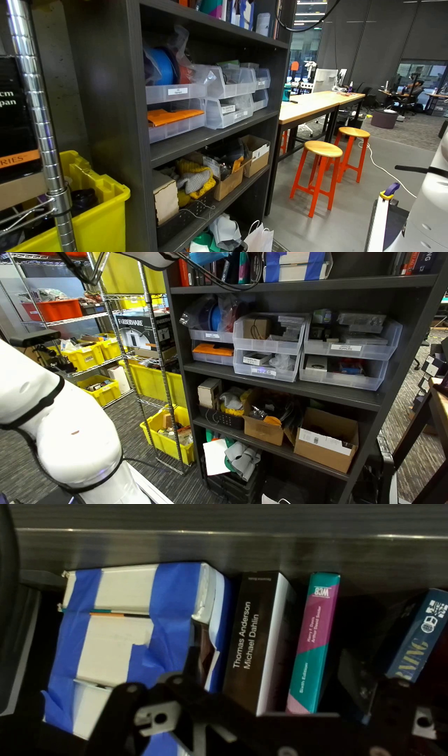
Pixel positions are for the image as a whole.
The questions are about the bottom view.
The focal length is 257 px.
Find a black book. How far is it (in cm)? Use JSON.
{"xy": [252, 640], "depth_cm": 22.7}
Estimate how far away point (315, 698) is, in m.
0.198
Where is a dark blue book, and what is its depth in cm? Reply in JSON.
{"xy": [420, 637], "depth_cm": 21.0}
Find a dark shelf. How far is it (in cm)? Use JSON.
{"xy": [224, 548], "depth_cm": 19.5}
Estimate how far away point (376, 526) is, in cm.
15.2
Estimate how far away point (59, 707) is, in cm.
27.9
